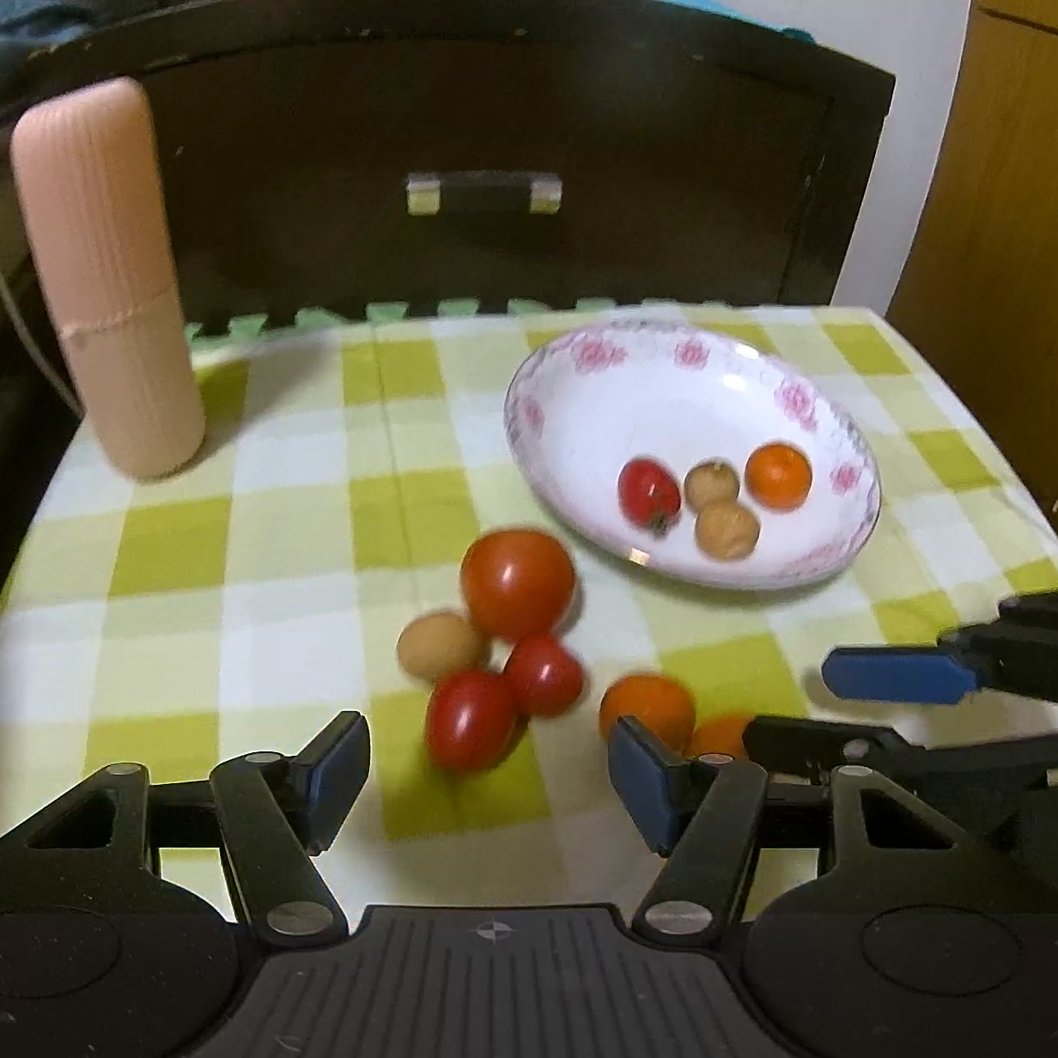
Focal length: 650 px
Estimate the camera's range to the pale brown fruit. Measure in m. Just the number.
0.220
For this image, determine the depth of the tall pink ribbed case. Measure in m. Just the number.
0.198
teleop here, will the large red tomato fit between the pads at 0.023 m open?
No.
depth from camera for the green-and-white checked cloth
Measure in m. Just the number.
0.263
